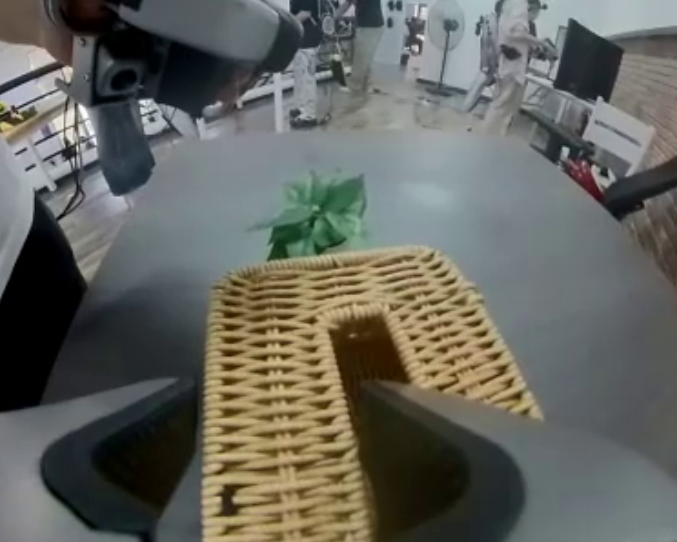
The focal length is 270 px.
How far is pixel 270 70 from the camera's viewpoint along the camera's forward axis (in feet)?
0.306

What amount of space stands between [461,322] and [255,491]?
0.374ft

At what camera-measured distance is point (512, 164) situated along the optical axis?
0.485 metres

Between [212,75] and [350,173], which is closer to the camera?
[212,75]

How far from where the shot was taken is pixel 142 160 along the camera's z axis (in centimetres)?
108.5

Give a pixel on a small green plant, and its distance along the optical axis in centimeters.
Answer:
(317, 211), 20.7 centimeters

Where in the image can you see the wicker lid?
(277, 535)

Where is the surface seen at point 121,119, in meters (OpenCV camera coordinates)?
(-0.980, -0.712, 0.898)

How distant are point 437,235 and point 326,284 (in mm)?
220

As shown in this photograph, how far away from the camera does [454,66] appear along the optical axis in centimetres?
376.2

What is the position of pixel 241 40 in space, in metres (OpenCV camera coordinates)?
(-0.032, -0.085, 0.076)

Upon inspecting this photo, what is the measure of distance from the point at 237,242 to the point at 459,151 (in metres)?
0.446

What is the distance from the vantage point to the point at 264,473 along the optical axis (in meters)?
0.079

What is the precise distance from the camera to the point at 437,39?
3.581 metres

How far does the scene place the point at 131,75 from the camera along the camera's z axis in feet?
0.382

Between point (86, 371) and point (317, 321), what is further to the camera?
point (86, 371)

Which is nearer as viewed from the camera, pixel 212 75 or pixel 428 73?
pixel 212 75

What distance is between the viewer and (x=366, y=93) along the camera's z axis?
3.571 metres

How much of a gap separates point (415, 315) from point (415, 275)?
0.086 feet
